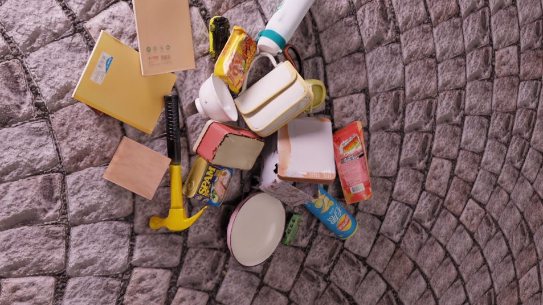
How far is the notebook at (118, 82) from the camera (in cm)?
107.8
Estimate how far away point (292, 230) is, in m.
1.341
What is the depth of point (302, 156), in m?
1.150
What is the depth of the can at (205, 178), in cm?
120.9
